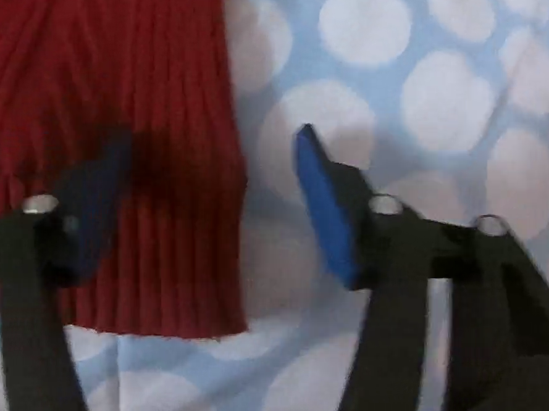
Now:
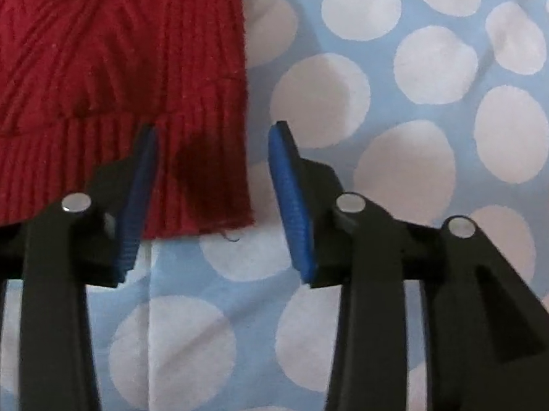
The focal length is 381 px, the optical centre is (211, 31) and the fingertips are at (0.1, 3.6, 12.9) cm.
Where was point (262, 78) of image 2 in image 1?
[249, 109]
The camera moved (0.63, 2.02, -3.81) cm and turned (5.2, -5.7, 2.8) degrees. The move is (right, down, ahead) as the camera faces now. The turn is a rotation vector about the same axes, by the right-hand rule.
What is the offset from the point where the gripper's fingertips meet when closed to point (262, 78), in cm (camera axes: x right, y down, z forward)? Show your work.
Same point in image 1: (249, 109)
Lens distortion: small
Without the rotation = (249, 109) rotated by (-5.2, 5.7, -2.8) degrees = (294, 144)
Disparity in y = 144 - 78 = 66 px
Pixels from centre = 144 - 31 = 113 px
Depth = (focal length * move down - pixels from centre * move ahead) / disparity = (381 * 2.02 - 113 * (-3.81)) / 66 = (769.62 - (-430.53)) / 66 = 1200.15 / 66 = 18.2 cm
Right of the camera = (x - centre x) * depth / focal length = (262 - 211) * 18.2 / 381 = 2.4 cm
Down from the camera = (y - centre y) * depth / focal length = (78 - 31) * 18.2 / 381 = 2.2 cm
From the fingertips = (right, down, depth) - fingertips = (2.4, 2.2, 18.2) - (0.1, 3.6, 12.9) = (2.3, -1.4, 5.3) cm
Between the fingers? no
